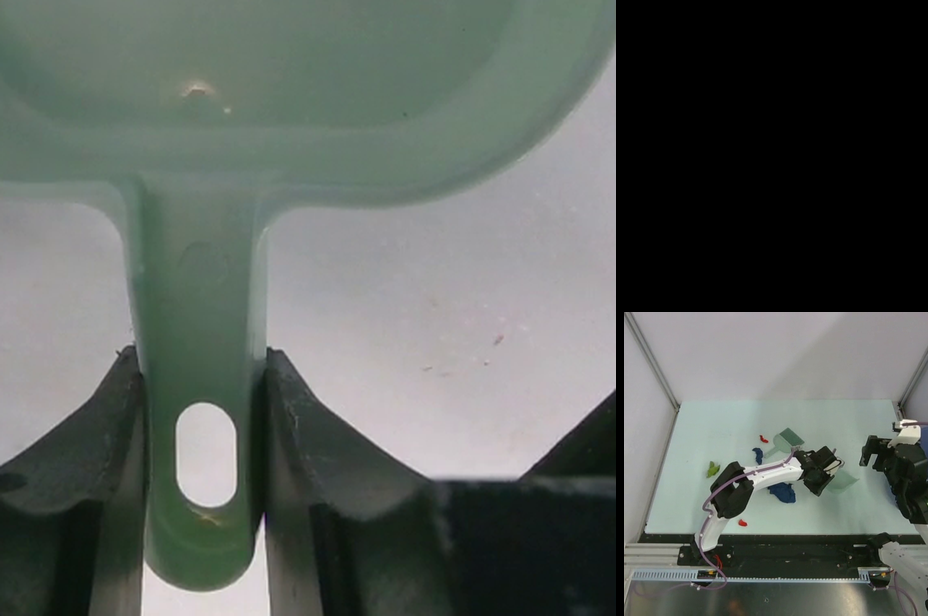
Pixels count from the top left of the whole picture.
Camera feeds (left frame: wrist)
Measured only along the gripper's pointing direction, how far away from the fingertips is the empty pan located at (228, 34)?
5.9 centimetres
